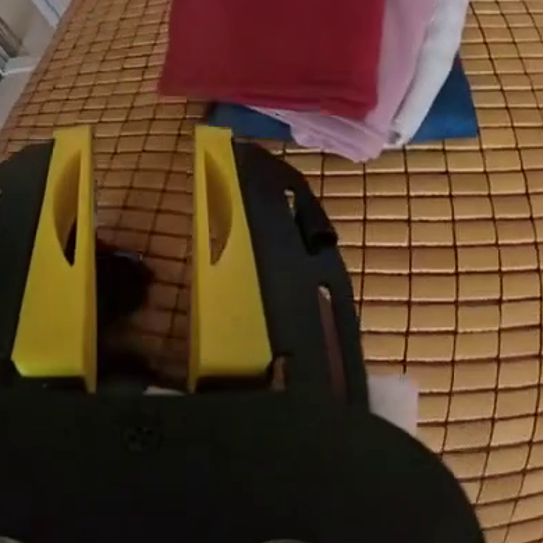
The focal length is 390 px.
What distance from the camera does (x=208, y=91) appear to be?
0.945 ft

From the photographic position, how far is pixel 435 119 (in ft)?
1.047

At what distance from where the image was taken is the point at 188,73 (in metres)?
0.294

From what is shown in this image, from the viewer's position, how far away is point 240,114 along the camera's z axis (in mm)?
342

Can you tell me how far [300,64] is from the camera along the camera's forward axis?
0.252 meters

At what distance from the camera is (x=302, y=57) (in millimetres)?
251

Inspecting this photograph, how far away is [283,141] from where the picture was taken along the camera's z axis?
0.354m
